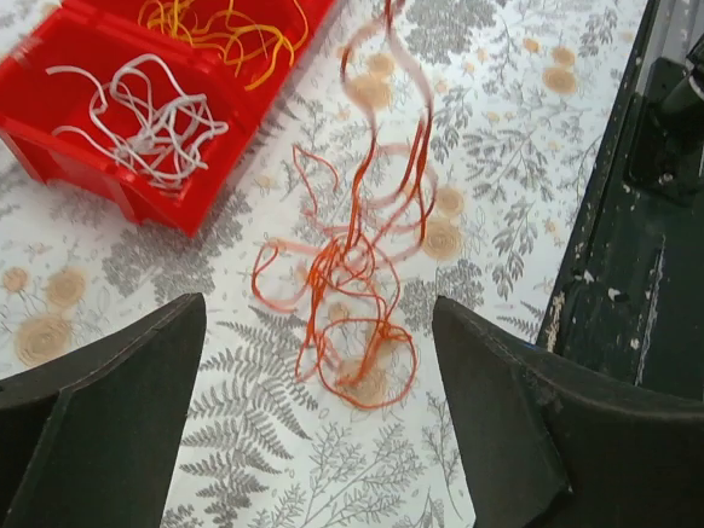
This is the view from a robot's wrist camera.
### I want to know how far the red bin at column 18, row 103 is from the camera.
It's about 36 centimeters away.

